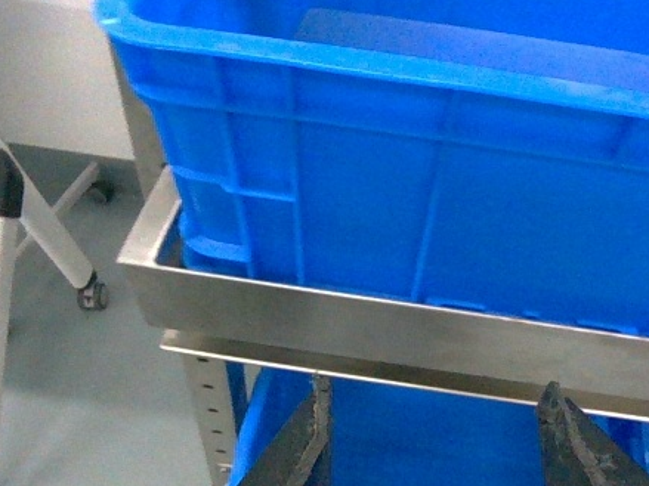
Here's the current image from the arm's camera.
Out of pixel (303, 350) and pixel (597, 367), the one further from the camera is pixel (303, 350).
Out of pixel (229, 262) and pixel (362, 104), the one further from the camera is pixel (229, 262).
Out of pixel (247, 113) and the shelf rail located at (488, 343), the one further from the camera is the shelf rail located at (488, 343).
